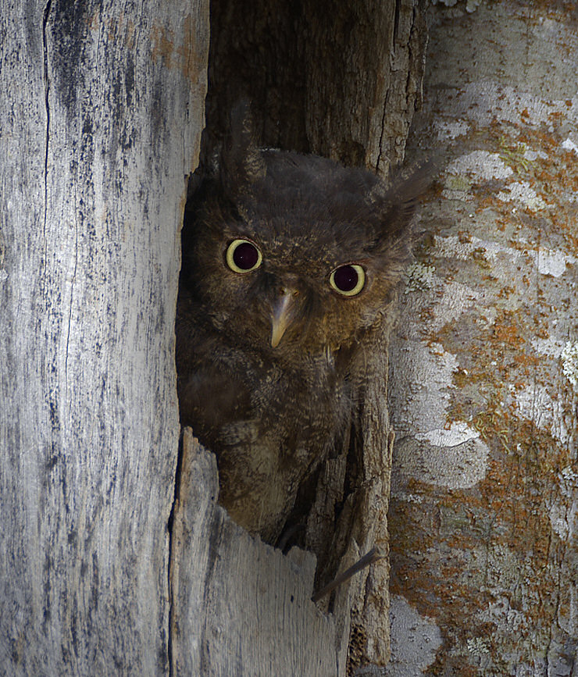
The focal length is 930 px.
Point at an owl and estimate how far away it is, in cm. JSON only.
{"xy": [282, 311], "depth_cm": 29.0}
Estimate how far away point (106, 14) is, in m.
0.24
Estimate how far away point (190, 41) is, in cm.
24.8
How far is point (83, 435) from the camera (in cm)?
23.7
